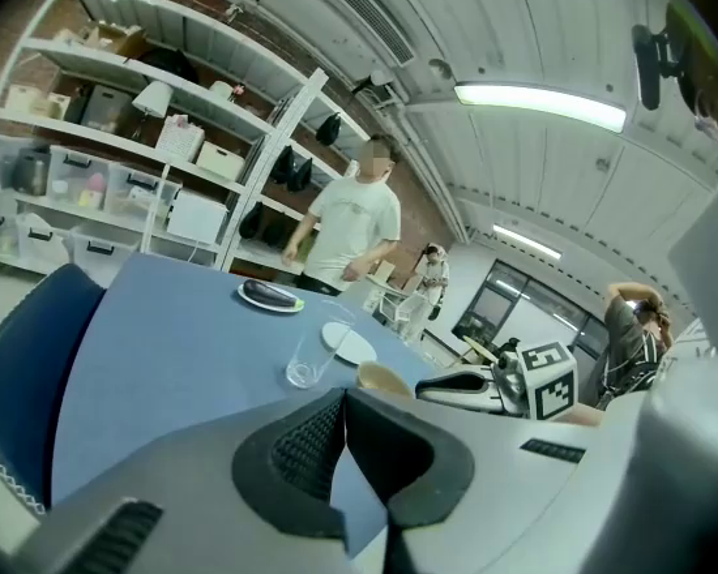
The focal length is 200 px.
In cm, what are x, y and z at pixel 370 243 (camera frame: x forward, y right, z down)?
(113.2, 6.6, -25.3)

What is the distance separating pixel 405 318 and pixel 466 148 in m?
2.493

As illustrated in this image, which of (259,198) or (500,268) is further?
(500,268)

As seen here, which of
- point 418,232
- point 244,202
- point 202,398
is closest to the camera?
point 202,398

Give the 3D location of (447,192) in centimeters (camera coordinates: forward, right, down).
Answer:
(285.2, 139.9, -148.5)

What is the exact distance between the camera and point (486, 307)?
4.395 m

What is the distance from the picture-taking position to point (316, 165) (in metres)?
1.276

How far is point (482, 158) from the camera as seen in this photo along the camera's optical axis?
2.099 metres

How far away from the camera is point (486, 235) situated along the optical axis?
4.383 m

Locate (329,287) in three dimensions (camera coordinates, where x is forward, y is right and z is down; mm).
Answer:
(1161, -174, 3)

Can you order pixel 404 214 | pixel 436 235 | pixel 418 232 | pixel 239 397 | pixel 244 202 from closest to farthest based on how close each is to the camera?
pixel 239 397 < pixel 244 202 < pixel 404 214 < pixel 418 232 < pixel 436 235

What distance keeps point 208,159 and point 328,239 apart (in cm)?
82.2

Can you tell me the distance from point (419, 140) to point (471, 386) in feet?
8.576

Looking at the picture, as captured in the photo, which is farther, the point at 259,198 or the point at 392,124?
the point at 392,124

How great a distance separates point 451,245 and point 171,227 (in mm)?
5389

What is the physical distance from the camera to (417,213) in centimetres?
334.0

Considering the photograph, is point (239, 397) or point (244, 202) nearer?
point (239, 397)

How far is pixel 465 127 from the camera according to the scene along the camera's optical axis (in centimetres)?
181.0

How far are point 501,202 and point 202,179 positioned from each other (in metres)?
3.849

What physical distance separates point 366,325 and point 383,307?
7.186 ft

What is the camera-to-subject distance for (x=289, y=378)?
26.7 cm

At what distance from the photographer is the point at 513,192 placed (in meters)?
2.364

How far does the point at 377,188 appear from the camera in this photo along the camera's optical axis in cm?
102.4
